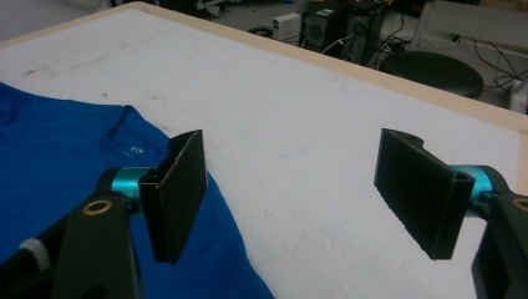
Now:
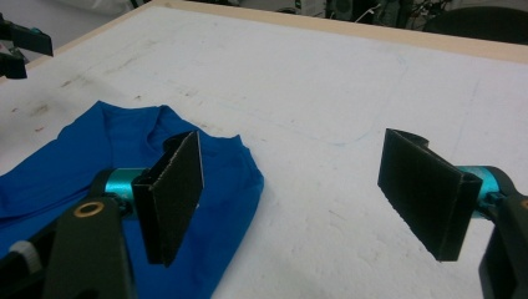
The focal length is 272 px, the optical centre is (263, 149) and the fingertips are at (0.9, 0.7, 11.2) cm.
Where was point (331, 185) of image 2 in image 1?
[270, 189]
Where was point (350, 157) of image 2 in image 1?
[289, 167]
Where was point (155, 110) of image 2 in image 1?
[119, 108]
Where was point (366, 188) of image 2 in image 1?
[298, 194]
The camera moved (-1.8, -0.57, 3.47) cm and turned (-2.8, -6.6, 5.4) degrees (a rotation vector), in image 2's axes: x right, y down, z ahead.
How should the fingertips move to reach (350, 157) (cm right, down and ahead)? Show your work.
In image 1: (289, 167)
Lens distortion: small
With the camera's turn undone = (289, 167) rotated by (2.8, 6.6, -5.4) degrees = (322, 150)
Disparity in x = 322 - 350 = -28 px
Pixels from centre = 322 - 263 = 59 px
Depth = (focal length × move right - pixels from centre × move ahead) / disparity = (272 × (-1.8) - 59 × 3.47) / (-28) = (-489.6 - 204.73) / (-28) = -694.33 / (-28) = 24.8 cm
Right of the camera = (x - centre x) × depth / focal length = (350 - 263) × 24.8 / 272 = 7.9 cm
Down from the camera = (y - centre y) × depth / focal length = (157 - 149) × 24.8 / 272 = 0.7 cm
From the fingertips = (right, down, depth) - fingertips = (7.9, 0.7, 24.8) - (0.9, 0.7, 11.2) = (7.0, 0.0, 13.6) cm
If I closed now, would that point be between the fingertips? no
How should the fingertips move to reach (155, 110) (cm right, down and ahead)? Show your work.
In image 1: (119, 108)
Lens distortion: small
With the camera's turn undone = (119, 108) rotated by (2.8, 6.6, -5.4) degrees = (152, 109)
Disparity in x = 152 - 155 = -3 px, too small to triangulate
Depth by eye ≈ 32.7 cm
Right of the camera = (x - centre x) × depth / focal length = (155 - 263) × 32.7 / 272 = -13.0 cm
Down from the camera = (y - centre y) × depth / focal length = (110 - 149) × 32.7 / 272 = -4.7 cm
From the fingertips = (right, down, depth) - fingertips = (-13.0, -4.7, 32.7) - (0.9, 0.7, 11.2) = (-13.9, -5.4, 21.5) cm
If I closed now, would that point be between the fingertips? no
